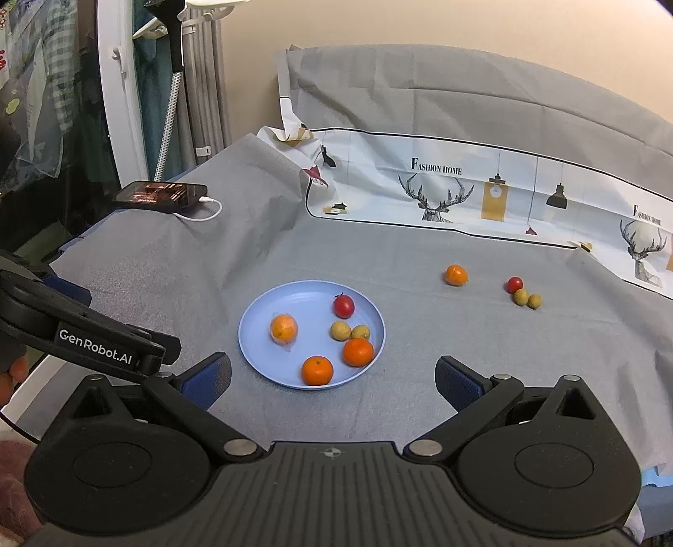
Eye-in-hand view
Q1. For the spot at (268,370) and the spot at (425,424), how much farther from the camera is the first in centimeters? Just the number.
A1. 5.4

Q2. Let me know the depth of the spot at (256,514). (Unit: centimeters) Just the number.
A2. 3.9

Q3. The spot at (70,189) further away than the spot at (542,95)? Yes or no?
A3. yes

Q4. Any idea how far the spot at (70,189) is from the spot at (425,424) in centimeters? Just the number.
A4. 175.2

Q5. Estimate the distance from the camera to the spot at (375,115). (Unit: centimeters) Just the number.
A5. 69.1

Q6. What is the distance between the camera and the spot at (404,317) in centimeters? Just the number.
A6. 47.5

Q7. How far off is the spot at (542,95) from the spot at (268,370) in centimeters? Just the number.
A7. 80.6

